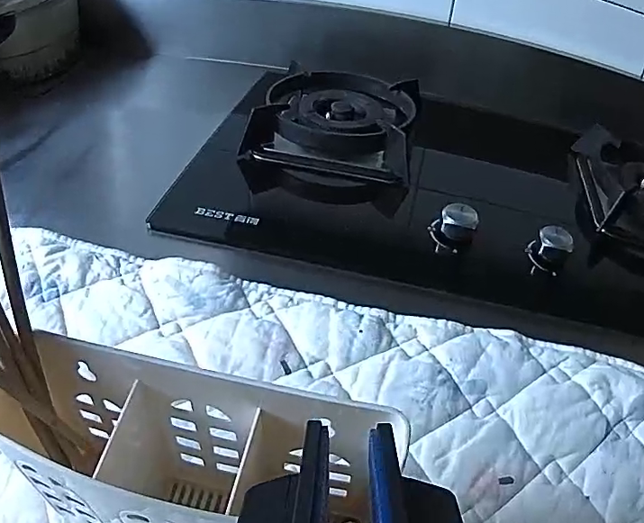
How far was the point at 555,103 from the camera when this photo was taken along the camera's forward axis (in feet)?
2.657

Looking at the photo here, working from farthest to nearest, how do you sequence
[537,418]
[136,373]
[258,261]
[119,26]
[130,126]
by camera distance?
[119,26] → [130,126] → [258,261] → [537,418] → [136,373]

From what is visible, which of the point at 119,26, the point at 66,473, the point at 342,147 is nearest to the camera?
the point at 66,473

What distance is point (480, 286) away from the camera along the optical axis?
53.2cm

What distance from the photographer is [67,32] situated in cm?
81.5

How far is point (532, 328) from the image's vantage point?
497mm

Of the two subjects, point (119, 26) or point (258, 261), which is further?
point (119, 26)

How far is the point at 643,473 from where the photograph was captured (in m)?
0.351

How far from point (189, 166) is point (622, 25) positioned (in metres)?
0.676

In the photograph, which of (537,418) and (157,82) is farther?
(157,82)

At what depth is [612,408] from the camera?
0.397 m

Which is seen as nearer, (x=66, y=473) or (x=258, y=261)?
(x=66, y=473)

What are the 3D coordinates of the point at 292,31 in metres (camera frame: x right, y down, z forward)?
(-0.050, -0.374, 0.846)

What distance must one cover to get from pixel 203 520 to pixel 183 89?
2.407 ft

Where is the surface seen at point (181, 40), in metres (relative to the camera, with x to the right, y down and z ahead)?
(-0.244, -0.386, 0.890)

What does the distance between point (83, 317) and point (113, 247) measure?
0.392 ft

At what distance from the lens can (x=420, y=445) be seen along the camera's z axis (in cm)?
37.1

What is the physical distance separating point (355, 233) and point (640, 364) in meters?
0.321

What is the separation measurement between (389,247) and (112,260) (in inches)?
10.81

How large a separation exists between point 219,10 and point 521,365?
0.734 metres

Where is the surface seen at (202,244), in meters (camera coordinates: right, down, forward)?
(-0.120, -0.018, 0.547)

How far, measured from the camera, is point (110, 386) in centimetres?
26.1

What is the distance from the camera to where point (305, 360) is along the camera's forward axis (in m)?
0.422
